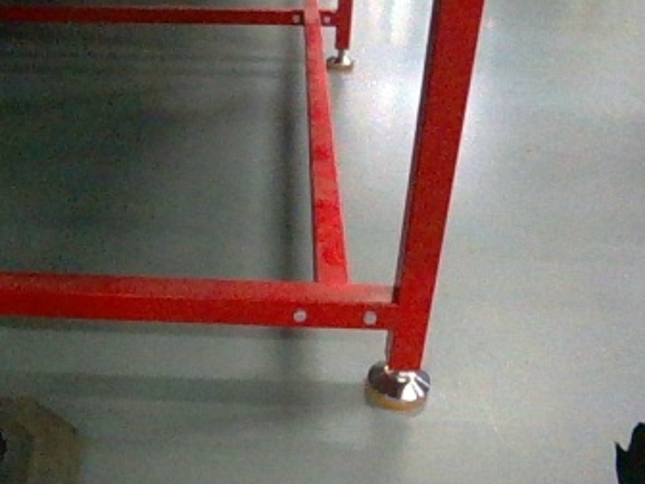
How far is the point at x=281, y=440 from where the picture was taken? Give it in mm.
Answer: Approximately 891 millimeters.
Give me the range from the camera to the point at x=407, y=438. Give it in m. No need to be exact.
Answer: Depth: 0.91 meters.
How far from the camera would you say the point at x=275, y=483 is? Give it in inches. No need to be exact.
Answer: The depth is 33 inches.
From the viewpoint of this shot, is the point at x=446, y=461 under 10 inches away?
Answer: No.
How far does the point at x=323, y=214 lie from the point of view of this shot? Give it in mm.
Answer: 1087 millimeters.
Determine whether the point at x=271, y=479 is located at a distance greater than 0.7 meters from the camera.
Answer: Yes.
